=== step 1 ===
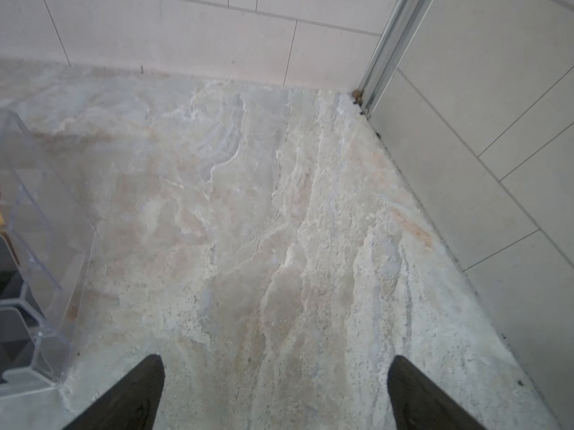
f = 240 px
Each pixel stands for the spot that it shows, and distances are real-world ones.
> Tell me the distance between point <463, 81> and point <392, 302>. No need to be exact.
10 inches
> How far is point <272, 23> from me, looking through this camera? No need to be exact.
14 inches
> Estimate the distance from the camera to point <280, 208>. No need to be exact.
10 inches
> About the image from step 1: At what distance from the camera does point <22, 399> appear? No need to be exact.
5 inches
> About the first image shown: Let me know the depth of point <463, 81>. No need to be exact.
12 inches
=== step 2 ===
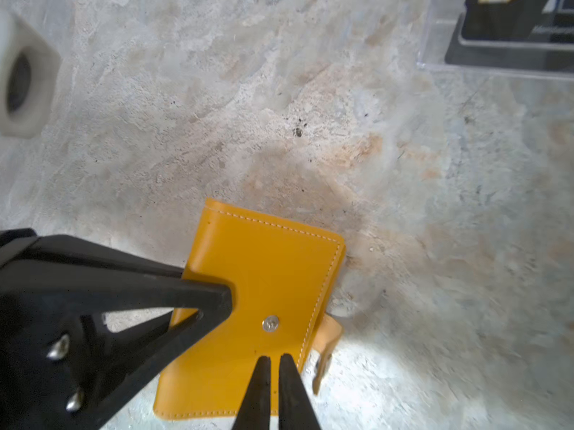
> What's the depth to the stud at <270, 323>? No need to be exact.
5 inches
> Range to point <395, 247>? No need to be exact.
5 inches
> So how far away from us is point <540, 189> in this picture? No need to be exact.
5 inches
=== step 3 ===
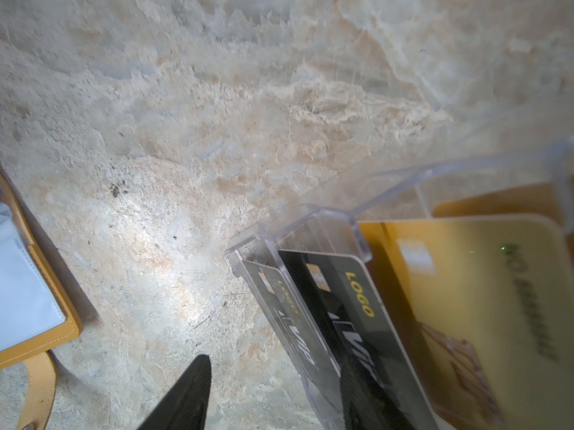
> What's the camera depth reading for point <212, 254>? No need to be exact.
6 inches
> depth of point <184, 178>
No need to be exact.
5 inches
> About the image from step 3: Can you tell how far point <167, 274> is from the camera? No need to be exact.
6 inches
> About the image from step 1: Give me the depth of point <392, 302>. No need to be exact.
9 inches
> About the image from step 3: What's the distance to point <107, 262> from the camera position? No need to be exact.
6 inches
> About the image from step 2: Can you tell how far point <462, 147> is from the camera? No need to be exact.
5 inches
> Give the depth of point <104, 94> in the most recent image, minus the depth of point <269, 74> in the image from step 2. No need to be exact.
-2 inches
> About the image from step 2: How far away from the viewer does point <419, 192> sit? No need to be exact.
5 inches
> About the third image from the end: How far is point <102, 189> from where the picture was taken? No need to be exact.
8 inches
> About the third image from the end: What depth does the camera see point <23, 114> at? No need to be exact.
9 inches
